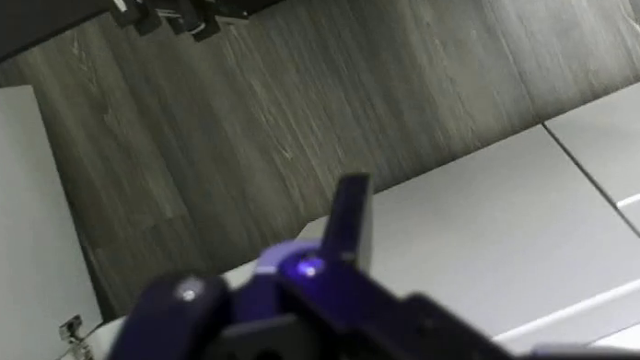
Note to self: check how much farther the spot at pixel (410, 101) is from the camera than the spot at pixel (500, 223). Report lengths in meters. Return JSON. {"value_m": 0.63}
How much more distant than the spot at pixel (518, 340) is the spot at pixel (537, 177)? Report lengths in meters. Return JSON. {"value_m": 0.38}
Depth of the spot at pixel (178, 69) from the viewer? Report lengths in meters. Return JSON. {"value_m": 1.44}
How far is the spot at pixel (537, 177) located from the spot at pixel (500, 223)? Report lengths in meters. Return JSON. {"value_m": 0.14}
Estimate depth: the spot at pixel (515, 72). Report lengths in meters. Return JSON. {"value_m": 1.32}
